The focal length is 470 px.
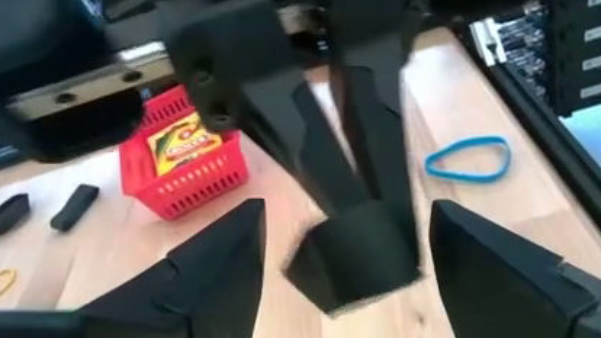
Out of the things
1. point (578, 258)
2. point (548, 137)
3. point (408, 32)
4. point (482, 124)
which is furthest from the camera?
point (482, 124)

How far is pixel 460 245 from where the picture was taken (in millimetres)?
90

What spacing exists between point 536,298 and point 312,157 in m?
0.062

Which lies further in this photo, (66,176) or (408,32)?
(66,176)

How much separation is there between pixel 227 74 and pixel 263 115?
0.045ft

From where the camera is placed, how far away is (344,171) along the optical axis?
116 millimetres

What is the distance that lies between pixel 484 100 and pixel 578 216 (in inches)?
5.96

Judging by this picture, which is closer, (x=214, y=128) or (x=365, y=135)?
(x=365, y=135)

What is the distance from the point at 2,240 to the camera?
518mm

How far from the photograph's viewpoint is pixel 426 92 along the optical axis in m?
0.470

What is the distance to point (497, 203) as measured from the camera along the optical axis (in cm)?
34.6

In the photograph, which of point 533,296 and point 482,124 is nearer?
point 533,296

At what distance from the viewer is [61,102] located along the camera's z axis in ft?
0.446

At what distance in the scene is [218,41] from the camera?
4.46 inches

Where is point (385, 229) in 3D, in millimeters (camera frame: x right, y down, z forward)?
(20, 14, 110)

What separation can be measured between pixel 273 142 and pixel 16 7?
0.073 meters

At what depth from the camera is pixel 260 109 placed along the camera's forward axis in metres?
0.118

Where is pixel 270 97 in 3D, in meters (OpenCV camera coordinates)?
(-0.008, -0.018, 0.119)

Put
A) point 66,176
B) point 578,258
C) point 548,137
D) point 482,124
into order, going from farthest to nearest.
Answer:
1. point 66,176
2. point 482,124
3. point 548,137
4. point 578,258

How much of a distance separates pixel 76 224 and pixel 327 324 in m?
0.311

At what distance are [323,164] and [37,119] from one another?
0.299 ft

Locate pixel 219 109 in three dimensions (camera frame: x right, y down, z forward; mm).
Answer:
(-25, -18, 142)

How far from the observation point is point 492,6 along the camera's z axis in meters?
0.167
